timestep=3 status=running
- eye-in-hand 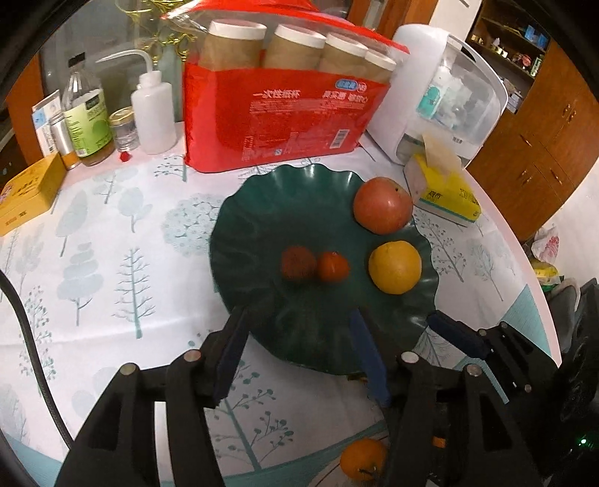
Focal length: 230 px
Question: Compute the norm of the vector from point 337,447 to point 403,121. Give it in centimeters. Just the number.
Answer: 44.3

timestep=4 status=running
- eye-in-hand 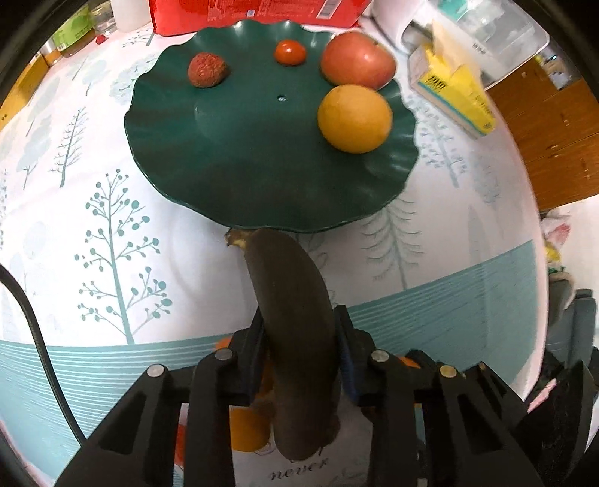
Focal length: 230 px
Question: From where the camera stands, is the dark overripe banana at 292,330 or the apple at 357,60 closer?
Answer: dark overripe banana

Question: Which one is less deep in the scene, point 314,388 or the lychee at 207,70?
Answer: point 314,388

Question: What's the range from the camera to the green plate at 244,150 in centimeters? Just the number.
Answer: 14.8

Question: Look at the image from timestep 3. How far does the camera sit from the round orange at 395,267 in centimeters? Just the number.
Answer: 19.8

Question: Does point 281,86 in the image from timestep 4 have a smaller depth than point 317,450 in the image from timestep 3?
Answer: No.

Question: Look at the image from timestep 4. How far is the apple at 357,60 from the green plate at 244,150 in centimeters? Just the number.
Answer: 12.3

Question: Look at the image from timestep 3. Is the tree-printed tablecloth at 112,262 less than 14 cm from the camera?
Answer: No.

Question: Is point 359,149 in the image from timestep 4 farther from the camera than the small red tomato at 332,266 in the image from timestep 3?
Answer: No.

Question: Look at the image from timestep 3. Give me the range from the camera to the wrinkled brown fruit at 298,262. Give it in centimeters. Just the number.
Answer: 18.7

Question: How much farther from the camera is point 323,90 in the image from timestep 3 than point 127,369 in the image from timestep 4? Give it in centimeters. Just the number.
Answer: 10.7

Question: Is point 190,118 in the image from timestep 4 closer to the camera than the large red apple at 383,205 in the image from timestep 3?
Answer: Yes.

